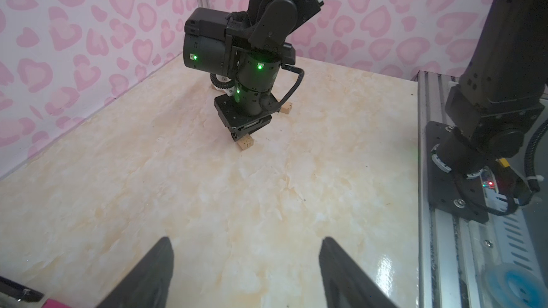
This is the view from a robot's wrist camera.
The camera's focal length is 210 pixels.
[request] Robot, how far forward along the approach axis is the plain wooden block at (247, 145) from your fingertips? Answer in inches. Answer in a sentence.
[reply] The plain wooden block at (247, 145) lies ahead of the gripper tips, along the gripper axis, by 12.1 in.
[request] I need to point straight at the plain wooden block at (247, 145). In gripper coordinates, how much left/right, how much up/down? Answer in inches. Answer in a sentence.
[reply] In the gripper frame, pointing the fingers straight at the plain wooden block at (247, 145) calls for a shift of 0.1 in right and 5.4 in down.
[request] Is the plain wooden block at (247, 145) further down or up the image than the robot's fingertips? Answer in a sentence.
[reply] In the image, the plain wooden block at (247, 145) appears further up.
